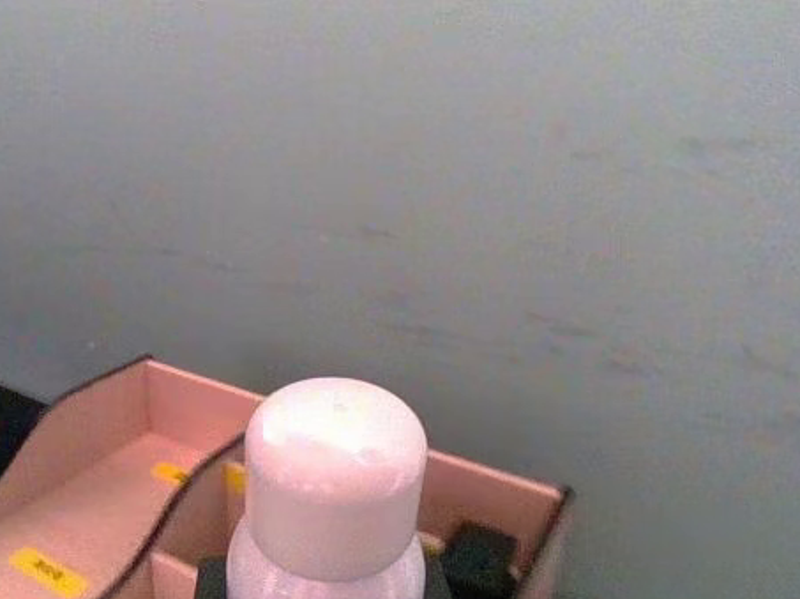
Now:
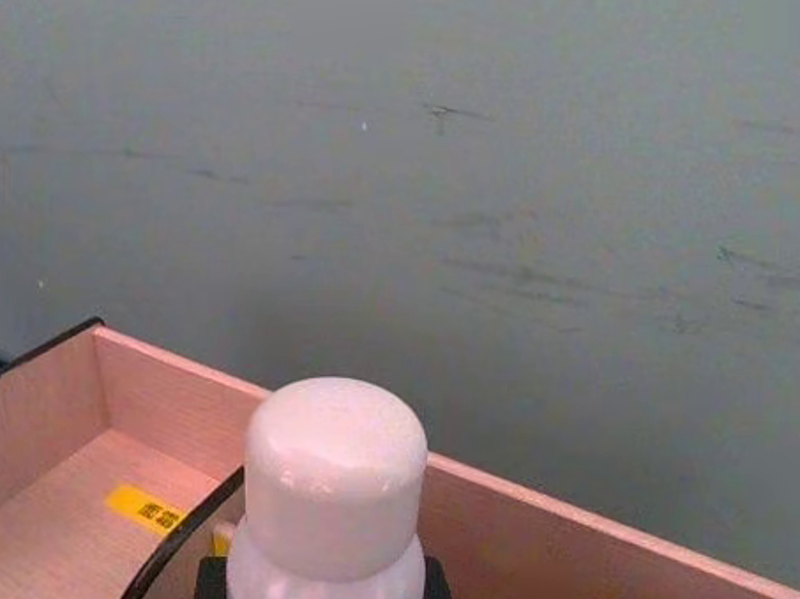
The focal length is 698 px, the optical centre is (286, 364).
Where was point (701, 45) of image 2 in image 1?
[497, 200]
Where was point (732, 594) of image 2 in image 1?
[506, 488]
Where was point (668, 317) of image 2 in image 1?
[501, 354]
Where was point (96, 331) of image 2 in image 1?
[147, 362]
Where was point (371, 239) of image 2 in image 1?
[326, 309]
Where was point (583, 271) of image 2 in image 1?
[451, 327]
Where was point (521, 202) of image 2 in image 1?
[413, 285]
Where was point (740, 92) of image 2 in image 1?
[519, 226]
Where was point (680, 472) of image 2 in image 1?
[521, 457]
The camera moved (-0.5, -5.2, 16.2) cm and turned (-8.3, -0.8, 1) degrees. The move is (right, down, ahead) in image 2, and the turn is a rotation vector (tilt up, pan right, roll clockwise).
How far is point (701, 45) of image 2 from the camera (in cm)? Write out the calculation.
Same point in image 1: (497, 200)
Lens distortion: small
With the camera's turn undone = (497, 200) rotated by (8.3, 0.8, -1) degrees = (514, 84)
Disparity in x = 514 - 701 = -187 px
Pixels from centre = 514 - 286 = 228 px
Depth = (focal length × move right - pixels from centre × move ahead) / disparity = (698 × (-0.5) - 228 × 16.2) / (-187) = (-349 - 3693.6) / (-187) = -4042.6 / (-187) = 21.6 cm
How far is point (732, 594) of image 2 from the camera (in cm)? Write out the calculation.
Same point in image 1: (506, 488)
Lens distortion: small
With the camera's turn undone = (506, 488) rotated by (8.3, 0.8, -1) degrees = (515, 382)
Disparity in x = 515 - 732 = -217 px
Pixels from centre = 515 - 286 = 229 px
Depth = (focal length × move right - pixels from centre × move ahead) / disparity = (698 × (-0.5) - 229 × 16.2) / (-217) = (-349 - 3709.8) / (-217) = -4058.8 / (-217) = 18.7 cm
